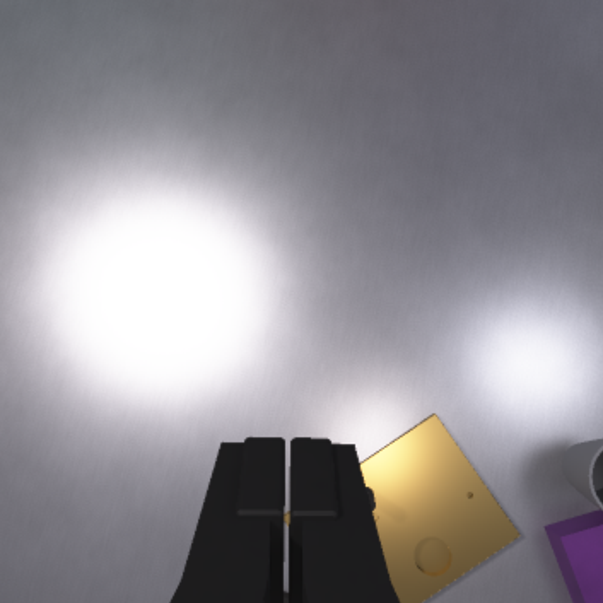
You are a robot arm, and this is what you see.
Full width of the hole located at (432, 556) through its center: 0.03 metres
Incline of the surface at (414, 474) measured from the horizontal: 0°
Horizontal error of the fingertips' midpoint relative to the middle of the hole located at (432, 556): 0.12 metres
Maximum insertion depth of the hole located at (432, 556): 0.01 metres
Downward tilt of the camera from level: 80°
